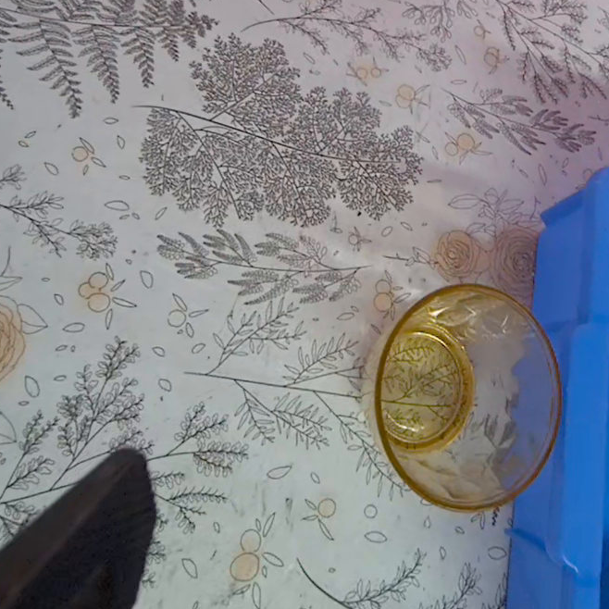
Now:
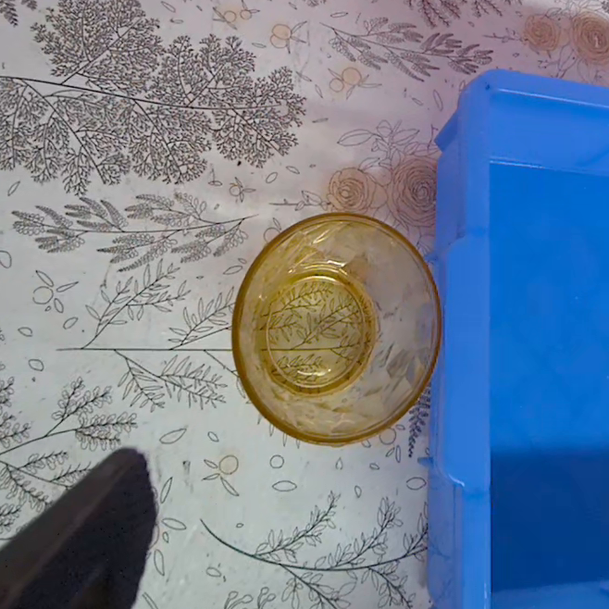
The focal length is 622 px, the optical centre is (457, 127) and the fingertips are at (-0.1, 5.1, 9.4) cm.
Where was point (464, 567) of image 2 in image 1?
out of view
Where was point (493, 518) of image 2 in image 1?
[602, 605]
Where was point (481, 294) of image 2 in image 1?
[602, 379]
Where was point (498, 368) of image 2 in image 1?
out of view
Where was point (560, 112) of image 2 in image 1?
out of view
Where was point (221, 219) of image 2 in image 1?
[339, 266]
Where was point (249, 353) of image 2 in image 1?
[379, 406]
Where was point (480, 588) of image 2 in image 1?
out of view
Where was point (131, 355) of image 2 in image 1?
[249, 387]
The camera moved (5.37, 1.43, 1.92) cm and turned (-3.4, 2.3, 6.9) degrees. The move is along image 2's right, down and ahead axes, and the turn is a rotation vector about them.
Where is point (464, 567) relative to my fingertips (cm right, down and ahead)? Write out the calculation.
In image 1: out of view, so can't triangulate
Estimated depth ≈ 23.2 cm
Right of the camera ≈ 0.3 cm
Down from the camera ≈ 15.3 cm
From the fingertips = (right, down, depth) − fingertips = (0.3, 15.3, 23.2) − (-0.1, 5.1, 9.4) = (0.4, 10.2, 13.8) cm
Between the fingers? no
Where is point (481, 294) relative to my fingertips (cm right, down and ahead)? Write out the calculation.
In image 1: (602, 379)
Lens distortion: small
With the camera's turn undone = (602, 379) rotated by (3.4, -2.3, -6.9) degrees = (599, 318)
Shift in x = 599 − 481 = 118 px
Pixels from centre = 599 − 457 = 142 px
Depth = (focal length × move right − pixels from centre × move ahead) / shift = (622 × 5.37 − 142 × 1.92) / 118 = (3340.14 − 272.64) / 118 = 3067.5 / 118 = 26.0 cm
Right of the camera ≈ 1.0 cm
Down from the camera ≈ 6.5 cm
From the fingertips = (right, down, depth) − fingertips = (1.0, 6.5, 26.0) − (-0.1, 5.1, 9.4) = (1.1, 1.4, 16.6) cm
Between the fingers? no
